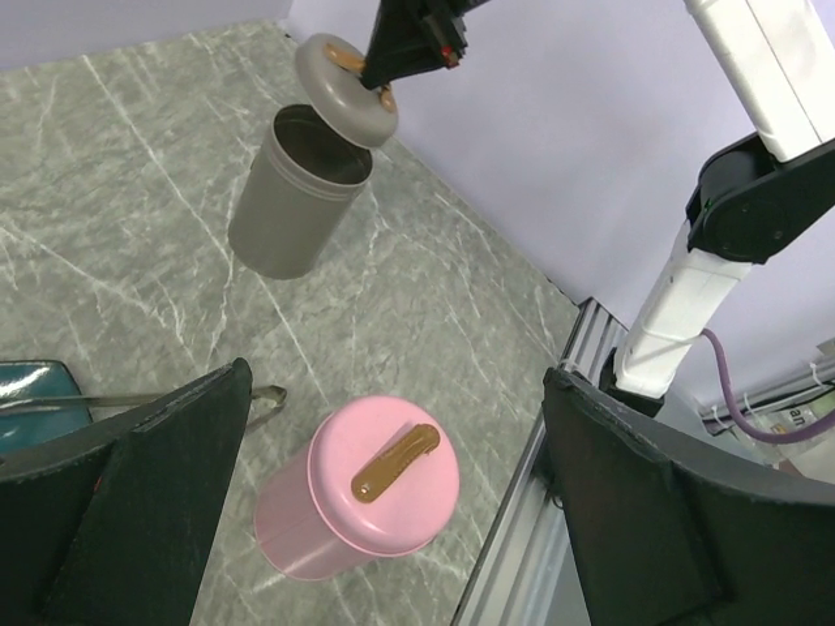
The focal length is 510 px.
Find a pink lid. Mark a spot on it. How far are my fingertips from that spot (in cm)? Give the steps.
Where the fingertips would meet: pixel (395, 377), depth ~ 14.9 cm
Pink lid: pixel (395, 524), depth ~ 31.9 cm
Ahead = object depth - fingertip depth = 31.9 - 14.9 = 17.0 cm
Right of the fingertips ~ -0.6 cm
Down from the fingertips ~ 11.3 cm
Total distance = sqrt(ahead**2 + right**2 + down**2) = sqrt(17.0**2 + (-0.6)**2 + 11.3**2) = 20.4 cm
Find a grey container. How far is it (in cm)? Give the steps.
Pixel: (308, 175)
Opposite edges: (251, 170), (338, 221)
Size in pixels = sqrt((338 - 251)**2 + (221 - 170)**2) = 101 px
Actual size ~ 9.4 cm
Depth = focal length * actual size / size in pixels = 510 * 9.4 / 101 = 47.5 cm
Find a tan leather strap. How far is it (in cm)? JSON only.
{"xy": [422, 440], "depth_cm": 35.1}
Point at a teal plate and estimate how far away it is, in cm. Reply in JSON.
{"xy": [24, 378], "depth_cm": 37.8}
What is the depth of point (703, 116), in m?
0.67
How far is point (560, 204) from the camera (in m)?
0.82
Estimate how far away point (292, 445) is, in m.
0.48
